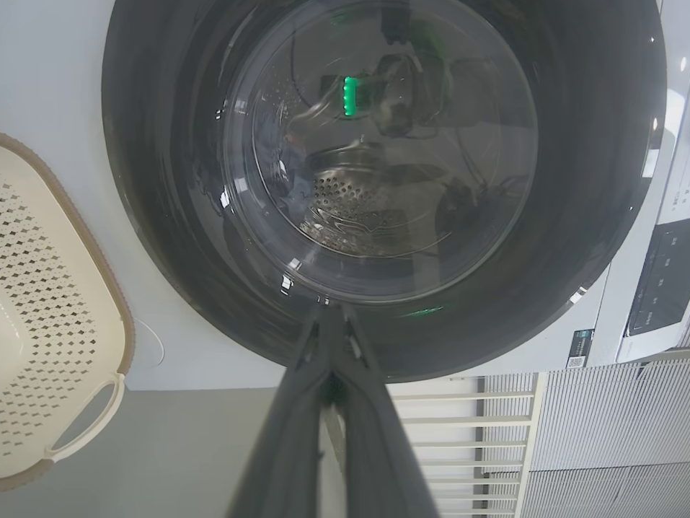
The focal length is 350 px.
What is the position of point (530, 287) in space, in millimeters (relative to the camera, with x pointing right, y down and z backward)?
(179, 28, -341)

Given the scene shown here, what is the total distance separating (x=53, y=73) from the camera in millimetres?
307

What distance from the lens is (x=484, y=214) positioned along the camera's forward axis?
340mm

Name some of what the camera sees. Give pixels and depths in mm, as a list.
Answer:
- door (600,143): 271 mm

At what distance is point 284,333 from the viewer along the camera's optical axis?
38.3 cm

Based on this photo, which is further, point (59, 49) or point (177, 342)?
point (177, 342)

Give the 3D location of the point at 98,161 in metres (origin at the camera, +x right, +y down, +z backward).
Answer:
(-0.252, -0.100, -0.347)

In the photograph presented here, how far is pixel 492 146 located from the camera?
0.32m

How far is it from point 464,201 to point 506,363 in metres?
0.22

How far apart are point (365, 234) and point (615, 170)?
0.731ft

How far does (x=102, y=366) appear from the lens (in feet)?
1.28

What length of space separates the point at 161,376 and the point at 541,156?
0.55 meters

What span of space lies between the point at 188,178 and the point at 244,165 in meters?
0.05

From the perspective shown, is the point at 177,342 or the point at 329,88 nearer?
the point at 329,88

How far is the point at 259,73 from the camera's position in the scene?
12.19 inches

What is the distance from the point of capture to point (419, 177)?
34.1 cm

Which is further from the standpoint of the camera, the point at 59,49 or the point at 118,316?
the point at 118,316

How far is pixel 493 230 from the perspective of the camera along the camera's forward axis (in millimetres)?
341
